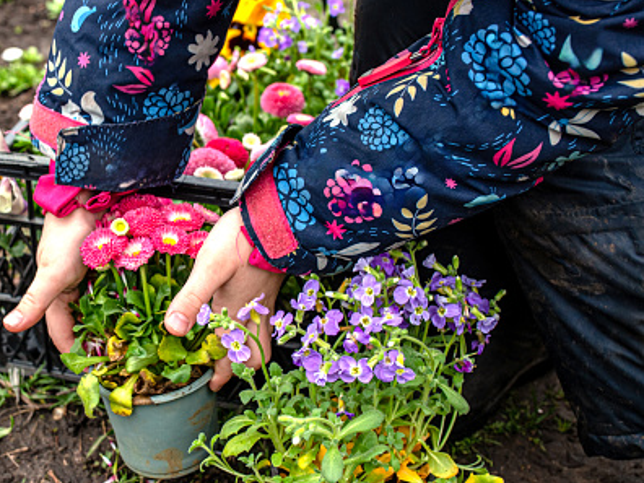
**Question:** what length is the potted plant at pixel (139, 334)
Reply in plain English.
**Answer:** In real life, the potted plant at pixel (139, 334) is about 0.222 meters long.

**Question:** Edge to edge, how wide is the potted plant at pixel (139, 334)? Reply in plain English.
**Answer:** The potted plant at pixel (139, 334) has a width of 0.119 meters.

